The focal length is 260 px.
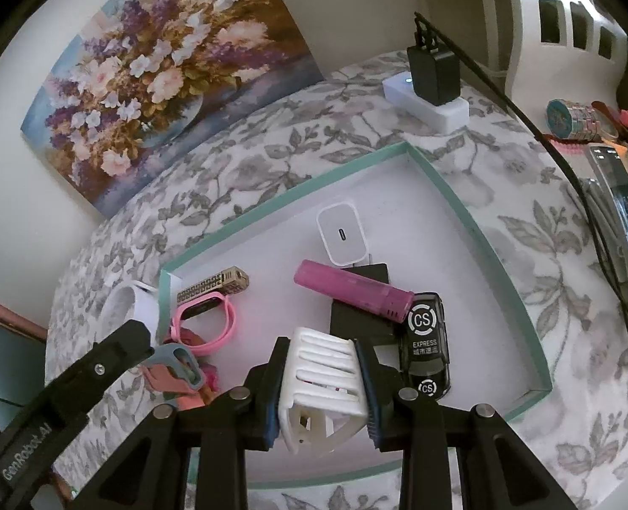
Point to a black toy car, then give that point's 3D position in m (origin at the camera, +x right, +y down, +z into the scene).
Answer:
[427, 346], at (0.066, 0.052, 0.133)

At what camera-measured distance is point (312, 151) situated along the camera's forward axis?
0.292 m

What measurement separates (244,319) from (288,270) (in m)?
0.059

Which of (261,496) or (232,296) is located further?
(232,296)

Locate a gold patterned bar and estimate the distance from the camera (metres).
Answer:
[214, 287], 0.225 metres

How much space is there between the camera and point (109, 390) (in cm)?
26.0

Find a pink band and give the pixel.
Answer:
(206,316)

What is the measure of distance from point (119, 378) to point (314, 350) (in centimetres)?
34.4

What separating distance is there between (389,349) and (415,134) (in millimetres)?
225

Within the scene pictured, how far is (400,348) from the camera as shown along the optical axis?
0.151 meters

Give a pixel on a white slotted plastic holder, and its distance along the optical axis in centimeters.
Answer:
(322, 380), 8.5 centimeters

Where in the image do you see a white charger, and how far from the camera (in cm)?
(341,234), 17.1 cm

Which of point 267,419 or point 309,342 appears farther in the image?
point 309,342

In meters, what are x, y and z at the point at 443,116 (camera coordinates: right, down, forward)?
(0.134, -0.150, 0.222)

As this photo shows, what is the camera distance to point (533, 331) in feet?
0.367

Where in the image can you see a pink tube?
(351, 287)

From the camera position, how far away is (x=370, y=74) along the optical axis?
0.345m

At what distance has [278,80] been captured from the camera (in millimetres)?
370

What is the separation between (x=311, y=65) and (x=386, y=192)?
1.009ft

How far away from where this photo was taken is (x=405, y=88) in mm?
255

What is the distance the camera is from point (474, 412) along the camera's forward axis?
57 millimetres

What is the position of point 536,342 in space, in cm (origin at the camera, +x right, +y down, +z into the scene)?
(13.6, 5.0, 10.8)

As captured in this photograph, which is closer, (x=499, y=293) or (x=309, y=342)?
(x=309, y=342)
